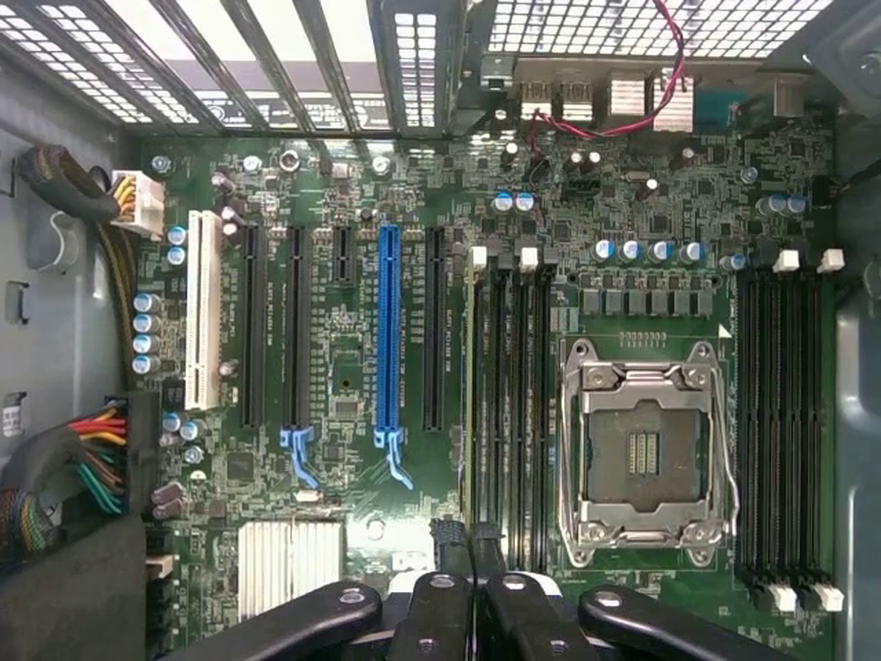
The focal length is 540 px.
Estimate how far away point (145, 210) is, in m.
0.231
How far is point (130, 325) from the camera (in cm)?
24.4
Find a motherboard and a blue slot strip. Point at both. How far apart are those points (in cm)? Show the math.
Motherboard: pixel (485, 327), depth ≈ 24.9 cm
Blue slot strip: pixel (387, 433), depth ≈ 24.0 cm
Offset in the image plane ≈ 6.4 cm
Depth offset = 24.9 - 24.0 = 0.9 cm
Straight-line distance = √(offset in the image plane² + depth offset²) = √(6.4² + 0.9²) = 6.5 cm
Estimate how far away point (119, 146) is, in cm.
24.2
